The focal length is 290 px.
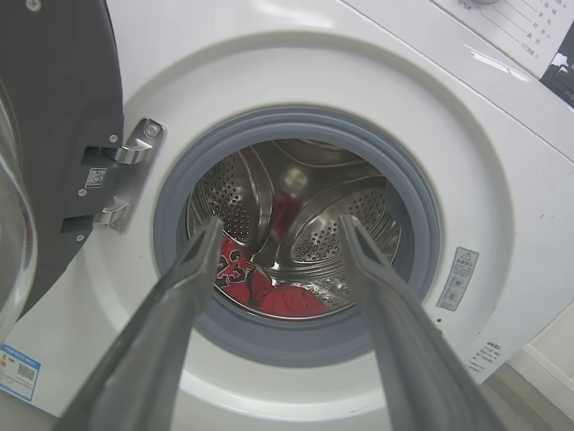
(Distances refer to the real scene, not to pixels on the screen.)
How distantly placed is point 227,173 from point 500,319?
589 millimetres

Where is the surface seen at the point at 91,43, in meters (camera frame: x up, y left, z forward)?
(0.118, 0.135, 0.195)

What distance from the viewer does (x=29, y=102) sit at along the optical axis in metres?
0.185

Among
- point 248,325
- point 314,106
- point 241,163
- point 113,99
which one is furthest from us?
point 241,163

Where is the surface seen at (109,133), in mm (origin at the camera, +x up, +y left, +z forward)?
(71, 155, 253)

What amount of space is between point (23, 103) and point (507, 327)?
512mm

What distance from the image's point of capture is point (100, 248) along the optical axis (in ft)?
1.205

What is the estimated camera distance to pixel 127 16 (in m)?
0.260

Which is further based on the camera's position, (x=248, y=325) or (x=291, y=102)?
(x=248, y=325)

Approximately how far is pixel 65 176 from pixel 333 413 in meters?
0.442

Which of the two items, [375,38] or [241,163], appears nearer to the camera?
[375,38]

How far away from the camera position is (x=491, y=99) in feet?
0.878

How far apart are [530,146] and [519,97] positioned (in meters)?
0.049

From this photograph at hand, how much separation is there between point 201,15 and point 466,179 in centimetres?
30.5

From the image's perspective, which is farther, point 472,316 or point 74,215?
point 472,316

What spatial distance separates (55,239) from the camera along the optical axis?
0.271 metres

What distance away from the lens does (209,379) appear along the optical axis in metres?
0.435

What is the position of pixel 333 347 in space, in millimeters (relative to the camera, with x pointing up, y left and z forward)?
(-179, -63, 405)

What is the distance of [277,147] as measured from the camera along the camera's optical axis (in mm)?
676

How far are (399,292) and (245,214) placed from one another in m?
0.687

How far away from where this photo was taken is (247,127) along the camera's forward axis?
305 millimetres

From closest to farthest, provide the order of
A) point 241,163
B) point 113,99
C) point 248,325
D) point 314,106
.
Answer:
point 113,99
point 314,106
point 248,325
point 241,163

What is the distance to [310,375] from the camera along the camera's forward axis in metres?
0.427
